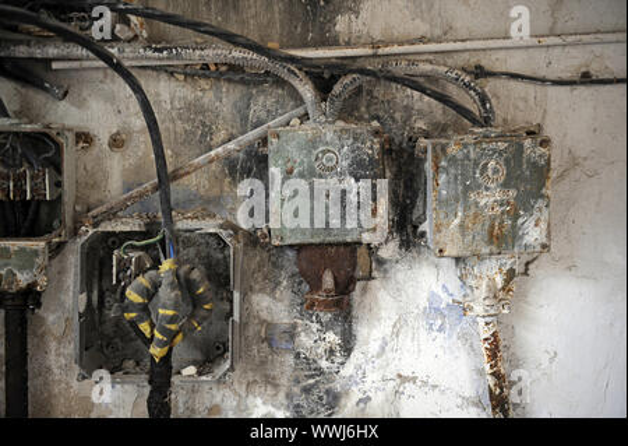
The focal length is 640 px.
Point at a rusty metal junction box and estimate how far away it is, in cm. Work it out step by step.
Pixel: (113, 281)
Endpoints: (74, 313), (239, 281)
Size in the image = √((239 − 74)² + (313 − 281)²) = 168 px
True size ≈ 26.4 cm
Distance = focal length × true size / size in the image = 640 × 26.4 / 168 = 100.6 cm
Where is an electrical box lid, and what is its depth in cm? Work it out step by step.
Pixel: (487, 195)
Endpoints: (427, 213), (549, 176)
Size in the image = √((549 − 427)² + (213 − 176)²) = 127 px
True size ≈ 18.0 cm
Distance = focal length × true size / size in the image = 640 × 18.0 / 127 = 90.7 cm
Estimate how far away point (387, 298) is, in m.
1.039
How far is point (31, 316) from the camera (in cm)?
104.8
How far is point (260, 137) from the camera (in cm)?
99.9
